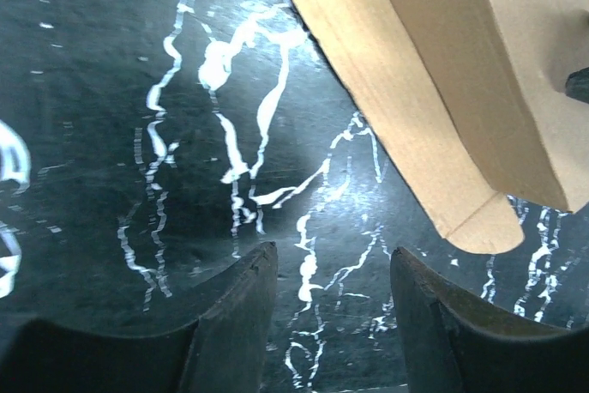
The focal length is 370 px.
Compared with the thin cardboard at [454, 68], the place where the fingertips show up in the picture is lower.
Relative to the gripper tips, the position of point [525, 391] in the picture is lower.
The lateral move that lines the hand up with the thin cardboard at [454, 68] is 0.057 m right.
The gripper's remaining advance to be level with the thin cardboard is 0.079 m.
